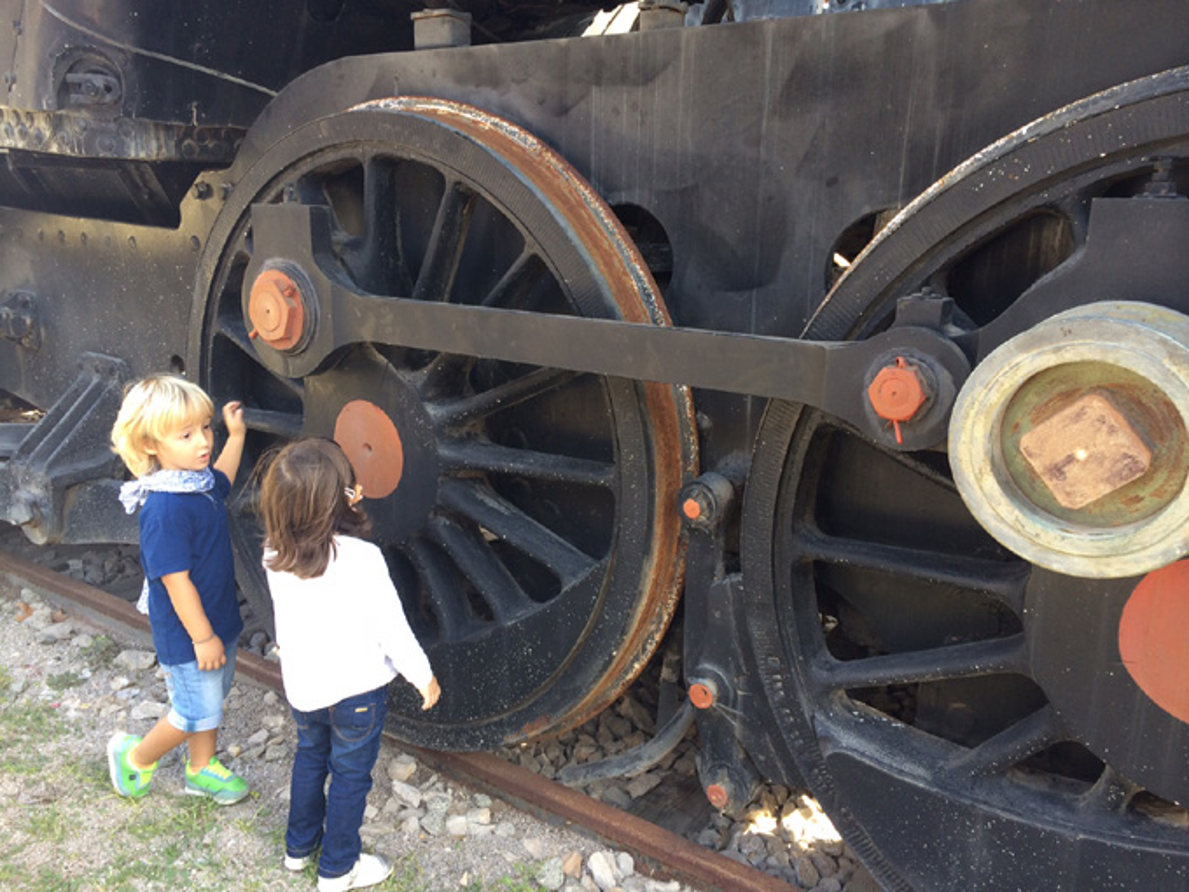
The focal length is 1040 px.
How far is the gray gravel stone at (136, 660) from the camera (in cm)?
332.2
